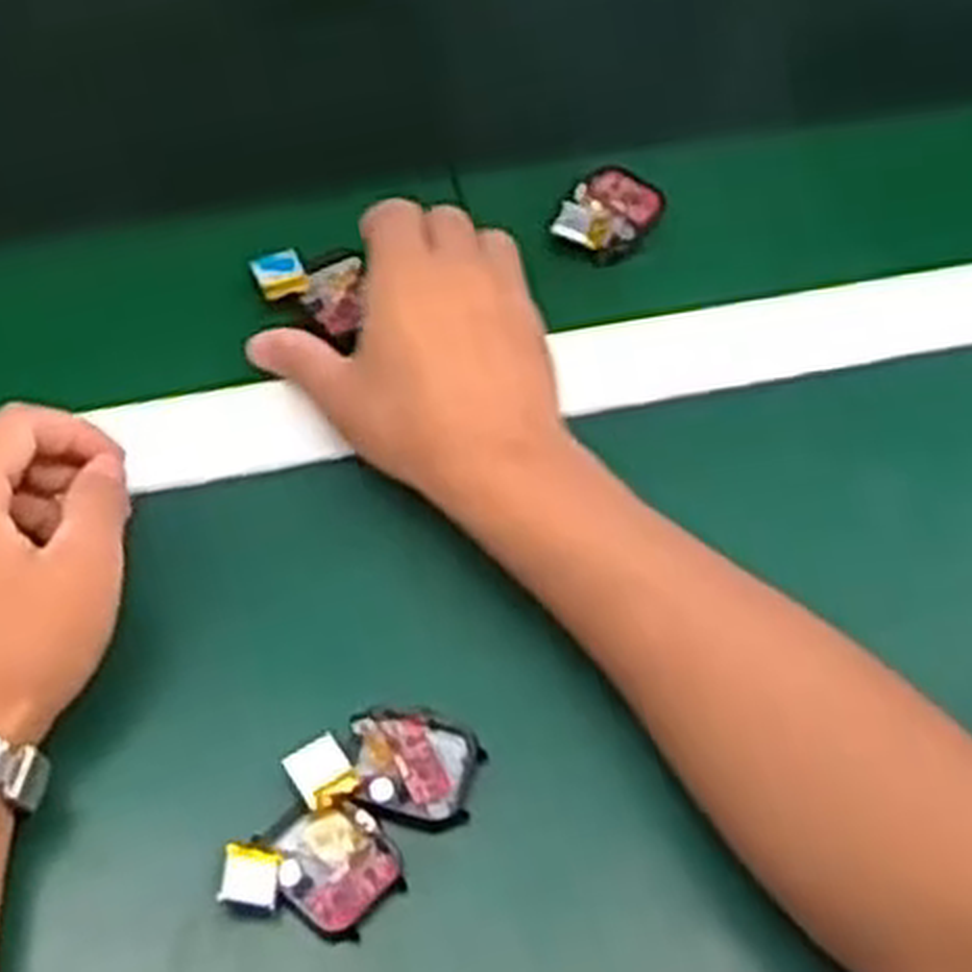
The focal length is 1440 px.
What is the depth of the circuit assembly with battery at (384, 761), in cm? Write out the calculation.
Edges: (284, 757), (473, 784)
True size ≈ 6.7 cm
Size in pixels = sqrt((473 - 284)^2 + (784 - 757)^2) = 191 px
Distance = focal length * true size / size in pixels = 1440 * 6.7 / 191 = 50.5 cm
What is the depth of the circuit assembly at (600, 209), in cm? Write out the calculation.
Edges: (635, 173), (582, 254)
True size ≈ 4.3 cm
Size in pixels = sqrt((635 - 582)^2 + (254 - 173)^2) = 97 px
Distance = focal length * true size / size in pixels = 1440 * 4.3 / 97 = 63.8 cm
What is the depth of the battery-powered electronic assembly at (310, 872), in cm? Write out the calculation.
Edges: (221, 873), (403, 873)
True size ≈ 6.2 cm
Size in pixels = 403 - 221 = 182 px
Distance = focal length * true size / size in pixels = 1440 * 6.2 / 182 = 49.1 cm
